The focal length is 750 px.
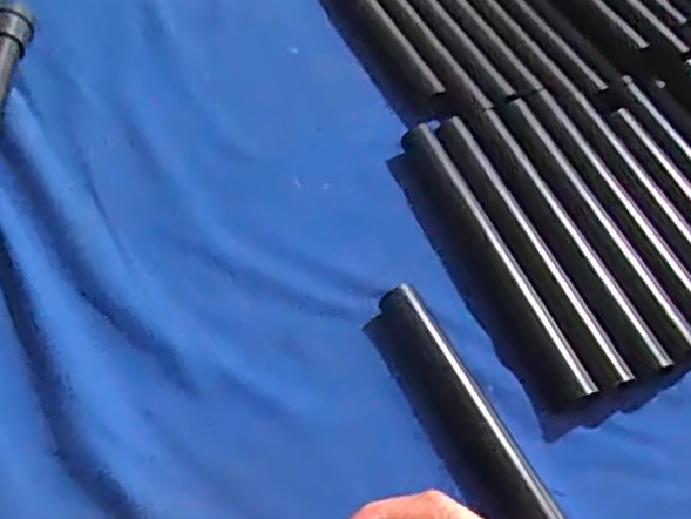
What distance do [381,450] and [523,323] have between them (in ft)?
0.387

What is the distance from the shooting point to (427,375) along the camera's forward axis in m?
0.427

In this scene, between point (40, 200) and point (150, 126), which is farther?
point (150, 126)

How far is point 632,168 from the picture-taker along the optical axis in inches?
21.16

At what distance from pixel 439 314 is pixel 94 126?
0.897 feet

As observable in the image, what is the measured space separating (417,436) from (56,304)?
0.218m

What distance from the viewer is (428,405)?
0.419 meters

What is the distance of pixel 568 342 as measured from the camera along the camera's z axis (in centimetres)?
43.9

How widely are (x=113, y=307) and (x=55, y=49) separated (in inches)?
9.47

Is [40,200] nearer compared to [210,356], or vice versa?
[210,356]

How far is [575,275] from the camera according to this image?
46.9 centimetres

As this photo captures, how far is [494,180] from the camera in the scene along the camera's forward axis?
0.511m

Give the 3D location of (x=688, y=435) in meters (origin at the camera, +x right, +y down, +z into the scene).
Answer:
(0.198, 0.101, 0.439)

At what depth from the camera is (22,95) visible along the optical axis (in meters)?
0.525

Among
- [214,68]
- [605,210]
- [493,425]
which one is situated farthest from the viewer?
[214,68]

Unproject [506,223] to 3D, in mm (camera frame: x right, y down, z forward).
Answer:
(104, -23, 490)

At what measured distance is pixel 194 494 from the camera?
37.5cm

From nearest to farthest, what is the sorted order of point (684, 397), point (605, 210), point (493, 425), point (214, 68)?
point (493, 425)
point (684, 397)
point (605, 210)
point (214, 68)

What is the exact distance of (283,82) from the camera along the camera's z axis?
1.867 ft

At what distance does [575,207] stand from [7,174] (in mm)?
376

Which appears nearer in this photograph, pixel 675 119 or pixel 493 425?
pixel 493 425

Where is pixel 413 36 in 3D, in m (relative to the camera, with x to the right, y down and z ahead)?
(0.054, -0.176, 0.594)

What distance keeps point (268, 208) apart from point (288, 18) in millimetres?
196
